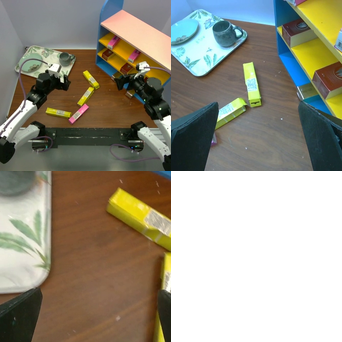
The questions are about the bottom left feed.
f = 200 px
Query: How far must you still advance to be level with the yellow carton @ <147, 226>, in cm? No need to be exact.
Result: approx. 21 cm
Query: In this wrist-cam shot, is the yellow carton @ <147, 226> right of the fingers?
Result: yes
